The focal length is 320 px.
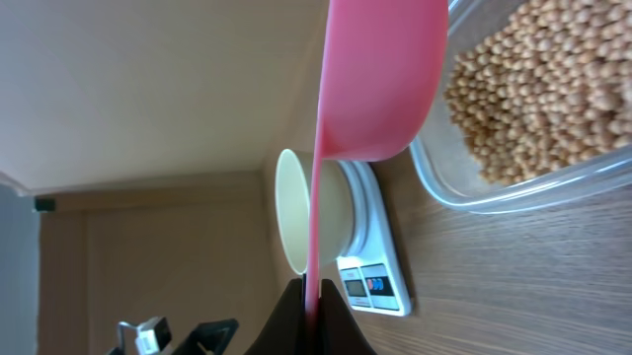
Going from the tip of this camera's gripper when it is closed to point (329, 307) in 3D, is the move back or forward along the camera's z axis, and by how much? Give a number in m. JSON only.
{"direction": "back", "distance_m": 0.022}

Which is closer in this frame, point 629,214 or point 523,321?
point 629,214

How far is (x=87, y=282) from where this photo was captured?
1.029 meters

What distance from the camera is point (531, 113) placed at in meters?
0.180

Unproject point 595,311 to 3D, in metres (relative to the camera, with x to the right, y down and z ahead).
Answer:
(0.166, 0.079, 0.186)

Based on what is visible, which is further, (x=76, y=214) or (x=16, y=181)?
(x=76, y=214)

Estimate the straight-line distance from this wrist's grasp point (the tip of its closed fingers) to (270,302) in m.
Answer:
1.132

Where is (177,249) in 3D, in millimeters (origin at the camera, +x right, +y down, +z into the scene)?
(-474, 256, 1116)

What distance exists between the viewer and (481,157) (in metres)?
0.209

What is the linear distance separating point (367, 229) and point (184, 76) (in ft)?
1.618

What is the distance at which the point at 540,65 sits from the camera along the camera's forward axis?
6.84 inches

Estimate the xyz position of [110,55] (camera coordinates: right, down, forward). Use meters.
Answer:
(-0.355, -0.213, 0.556)

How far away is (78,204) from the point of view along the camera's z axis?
3.522 feet

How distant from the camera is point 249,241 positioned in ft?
3.866

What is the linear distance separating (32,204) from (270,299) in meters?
0.850

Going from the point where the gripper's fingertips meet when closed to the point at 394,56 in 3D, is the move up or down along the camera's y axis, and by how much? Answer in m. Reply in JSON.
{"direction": "up", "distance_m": 0.071}

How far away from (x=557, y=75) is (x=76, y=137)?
94.5cm

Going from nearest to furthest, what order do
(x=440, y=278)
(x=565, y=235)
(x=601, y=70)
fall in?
(x=601, y=70) < (x=565, y=235) < (x=440, y=278)

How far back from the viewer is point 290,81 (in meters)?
0.733

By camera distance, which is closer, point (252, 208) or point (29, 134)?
point (29, 134)

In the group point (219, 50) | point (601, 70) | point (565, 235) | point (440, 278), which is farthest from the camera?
point (219, 50)

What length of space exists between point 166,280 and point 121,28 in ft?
2.783

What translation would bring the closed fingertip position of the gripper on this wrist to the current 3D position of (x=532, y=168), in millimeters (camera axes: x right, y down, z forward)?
(119, -40, 77)

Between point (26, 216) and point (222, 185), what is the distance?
727mm

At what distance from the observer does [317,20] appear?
1.835 ft

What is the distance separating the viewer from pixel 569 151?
0.154 metres

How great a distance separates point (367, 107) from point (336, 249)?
30.4 cm
